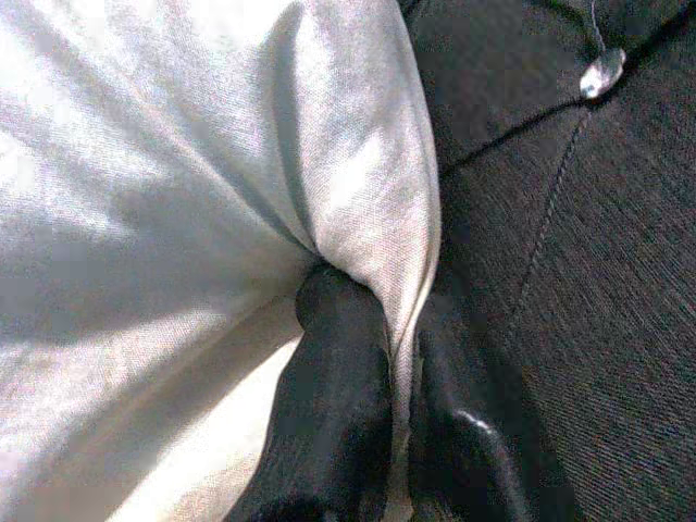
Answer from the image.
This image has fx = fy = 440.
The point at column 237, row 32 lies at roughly 67 millimetres from the camera.
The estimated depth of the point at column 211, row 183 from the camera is 78 millimetres.
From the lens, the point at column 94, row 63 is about 72 millimetres away.
